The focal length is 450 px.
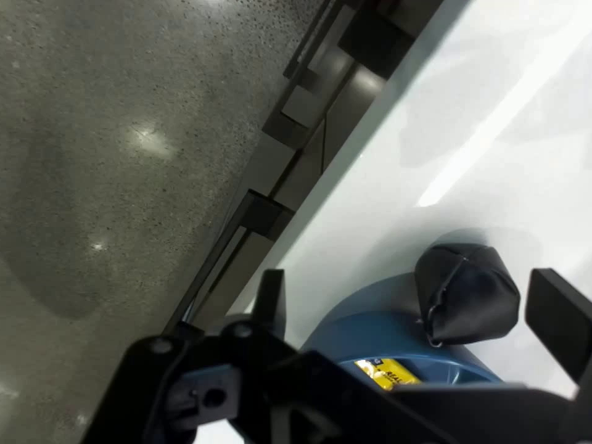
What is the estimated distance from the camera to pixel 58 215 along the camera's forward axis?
1376 mm

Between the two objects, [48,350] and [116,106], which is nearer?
[116,106]

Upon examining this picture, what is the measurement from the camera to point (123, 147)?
4.066ft

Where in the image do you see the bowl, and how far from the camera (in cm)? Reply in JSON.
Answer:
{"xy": [380, 336], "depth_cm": 25.1}

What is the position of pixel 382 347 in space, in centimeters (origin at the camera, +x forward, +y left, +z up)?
(23.4, -4.5, -6.6)

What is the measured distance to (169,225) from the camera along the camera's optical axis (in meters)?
1.36

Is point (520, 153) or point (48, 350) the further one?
point (48, 350)

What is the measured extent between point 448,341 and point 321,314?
3.73 inches

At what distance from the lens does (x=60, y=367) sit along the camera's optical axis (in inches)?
69.31

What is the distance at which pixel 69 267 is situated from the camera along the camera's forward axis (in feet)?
4.86

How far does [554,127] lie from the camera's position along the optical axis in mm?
223

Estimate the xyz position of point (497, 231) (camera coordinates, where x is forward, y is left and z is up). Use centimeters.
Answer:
(25.9, -11.9, -0.6)

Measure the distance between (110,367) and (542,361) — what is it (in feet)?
5.66

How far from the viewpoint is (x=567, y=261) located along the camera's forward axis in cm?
26.6

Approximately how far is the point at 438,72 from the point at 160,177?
45.37 inches

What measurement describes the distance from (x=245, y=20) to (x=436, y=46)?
0.93 metres

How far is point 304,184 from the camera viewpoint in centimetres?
39.6
